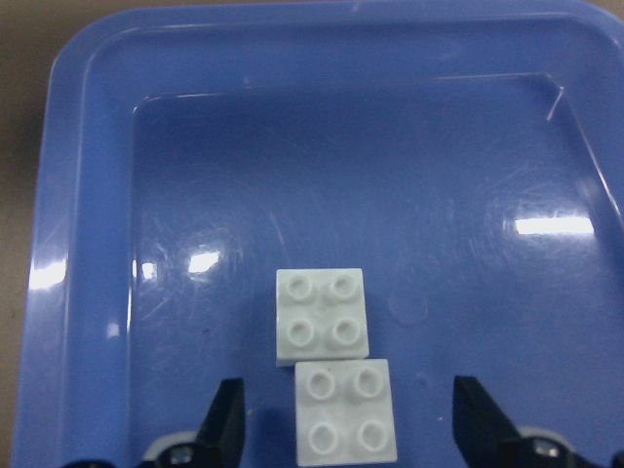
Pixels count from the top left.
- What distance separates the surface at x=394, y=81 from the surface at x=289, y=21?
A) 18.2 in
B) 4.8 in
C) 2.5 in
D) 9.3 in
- C
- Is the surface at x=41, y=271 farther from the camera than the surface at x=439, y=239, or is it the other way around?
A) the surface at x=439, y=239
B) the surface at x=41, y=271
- A
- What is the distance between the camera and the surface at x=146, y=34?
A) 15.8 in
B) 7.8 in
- B
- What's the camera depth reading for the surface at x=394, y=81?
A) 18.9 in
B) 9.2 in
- B
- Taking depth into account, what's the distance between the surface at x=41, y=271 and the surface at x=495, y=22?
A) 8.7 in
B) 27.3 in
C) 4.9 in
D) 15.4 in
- A
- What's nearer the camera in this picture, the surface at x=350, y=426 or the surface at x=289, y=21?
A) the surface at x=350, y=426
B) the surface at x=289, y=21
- A
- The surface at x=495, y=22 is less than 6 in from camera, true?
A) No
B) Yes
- A
